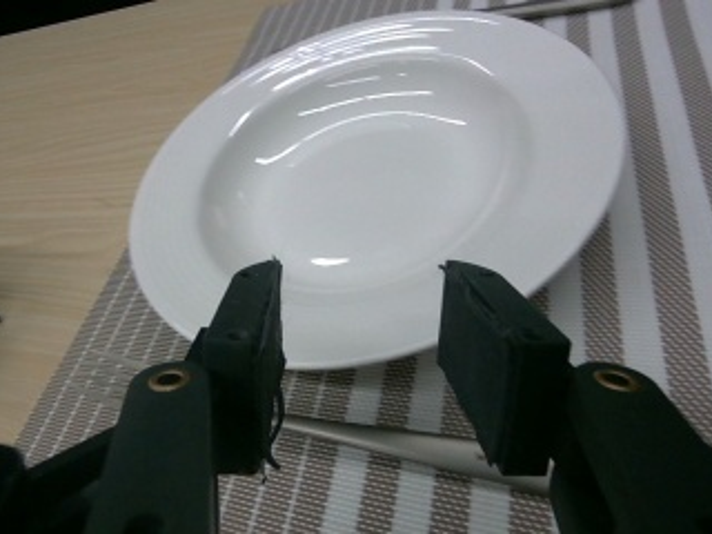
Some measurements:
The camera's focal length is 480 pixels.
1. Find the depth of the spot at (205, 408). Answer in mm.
Its depth is about 62 mm.
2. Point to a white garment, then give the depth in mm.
I can't find the white garment in this picture.
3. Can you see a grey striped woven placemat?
yes
